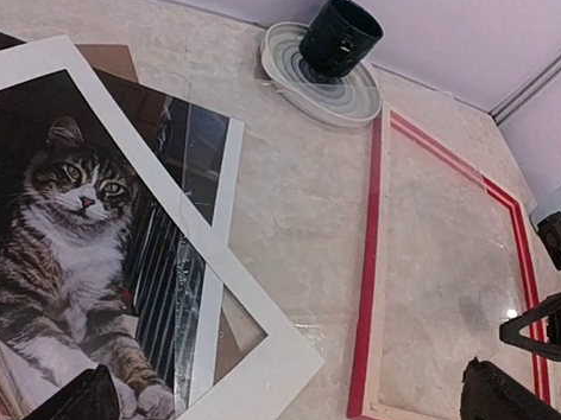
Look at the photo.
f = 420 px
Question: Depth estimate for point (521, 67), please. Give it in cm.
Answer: 78.1 cm

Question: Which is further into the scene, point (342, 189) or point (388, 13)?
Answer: Point (388, 13)

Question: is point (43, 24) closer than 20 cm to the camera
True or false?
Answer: False

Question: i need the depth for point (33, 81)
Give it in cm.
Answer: 32.6 cm

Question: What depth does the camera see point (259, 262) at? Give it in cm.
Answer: 36.1 cm

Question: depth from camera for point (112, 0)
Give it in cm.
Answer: 43.9 cm

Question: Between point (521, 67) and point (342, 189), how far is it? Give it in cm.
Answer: 62.8 cm

